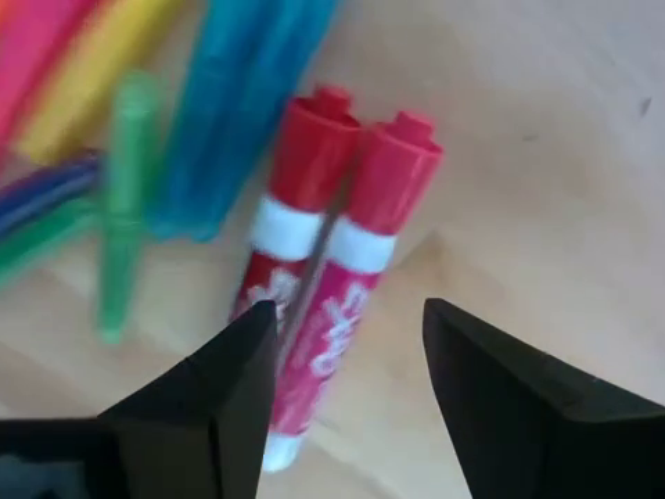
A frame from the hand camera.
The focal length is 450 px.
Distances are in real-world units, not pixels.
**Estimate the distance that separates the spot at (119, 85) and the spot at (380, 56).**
About 6.4 centimetres apart.

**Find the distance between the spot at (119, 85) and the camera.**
Looks like 10.9 centimetres.

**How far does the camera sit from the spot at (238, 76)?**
Maybe 10.3 centimetres.

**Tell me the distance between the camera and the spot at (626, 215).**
11.6 centimetres, roughly.

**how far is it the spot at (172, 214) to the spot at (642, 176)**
approx 11.9 centimetres

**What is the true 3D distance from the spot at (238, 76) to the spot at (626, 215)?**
Approximately 10.2 centimetres.

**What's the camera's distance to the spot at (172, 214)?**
About 12.1 centimetres.

